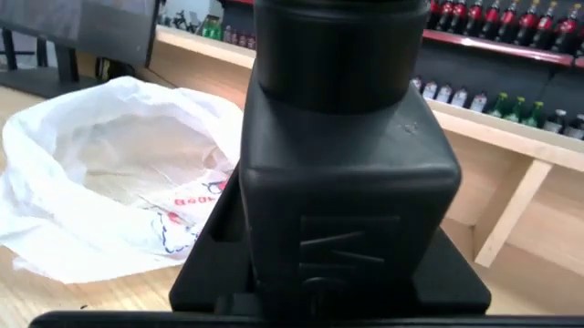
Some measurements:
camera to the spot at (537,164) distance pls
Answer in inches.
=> 13.3 inches
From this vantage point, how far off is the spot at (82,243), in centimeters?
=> 26.7 centimeters
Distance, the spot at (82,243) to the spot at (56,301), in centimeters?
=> 4.8 centimeters
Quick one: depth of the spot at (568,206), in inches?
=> 16.1 inches
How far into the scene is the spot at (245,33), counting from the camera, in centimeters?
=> 205.5 centimeters
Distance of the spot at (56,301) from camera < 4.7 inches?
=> no
